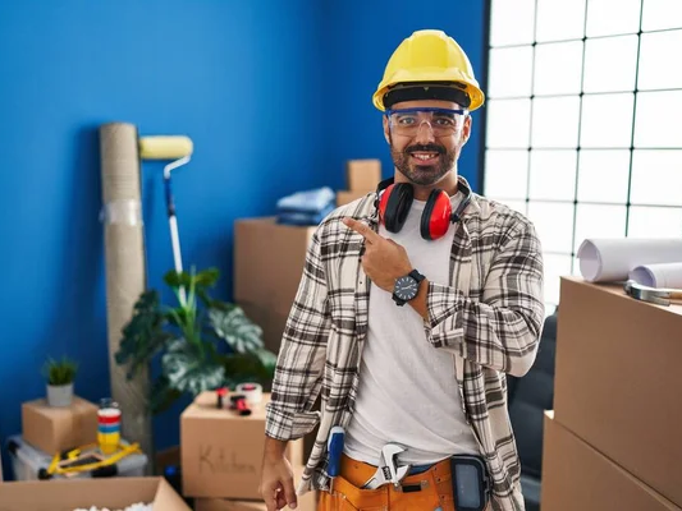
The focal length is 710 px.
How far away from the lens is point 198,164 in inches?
136

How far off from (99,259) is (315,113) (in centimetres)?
153

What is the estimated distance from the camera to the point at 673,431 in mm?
1285

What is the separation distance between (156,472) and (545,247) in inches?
83.8

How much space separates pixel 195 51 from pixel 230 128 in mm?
413

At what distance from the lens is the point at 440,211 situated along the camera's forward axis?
1.41m

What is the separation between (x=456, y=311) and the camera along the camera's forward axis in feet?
4.23

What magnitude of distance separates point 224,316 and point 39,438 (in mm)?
867

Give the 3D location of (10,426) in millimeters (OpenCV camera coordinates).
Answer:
(-1356, 702, 2886)

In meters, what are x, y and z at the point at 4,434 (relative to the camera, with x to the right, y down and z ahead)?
(-1.38, 0.74, 2.88)

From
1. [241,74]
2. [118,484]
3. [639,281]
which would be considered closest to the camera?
[639,281]

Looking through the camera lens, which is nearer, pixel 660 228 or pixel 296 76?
pixel 660 228

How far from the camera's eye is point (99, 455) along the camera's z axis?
105 inches

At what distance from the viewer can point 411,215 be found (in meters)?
1.50

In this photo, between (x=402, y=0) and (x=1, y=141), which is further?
(x=402, y=0)

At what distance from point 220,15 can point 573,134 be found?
69.9 inches

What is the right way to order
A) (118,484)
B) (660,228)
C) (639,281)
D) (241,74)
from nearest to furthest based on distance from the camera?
(639,281) < (118,484) < (660,228) < (241,74)

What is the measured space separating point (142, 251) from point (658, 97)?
7.45 ft

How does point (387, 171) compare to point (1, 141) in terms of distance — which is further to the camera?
point (387, 171)

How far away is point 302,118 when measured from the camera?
3933 millimetres

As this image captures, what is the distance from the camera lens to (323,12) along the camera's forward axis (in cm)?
395

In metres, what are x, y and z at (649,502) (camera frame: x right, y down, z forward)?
(0.59, 0.47, 1.36)

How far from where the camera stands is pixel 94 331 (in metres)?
3.12
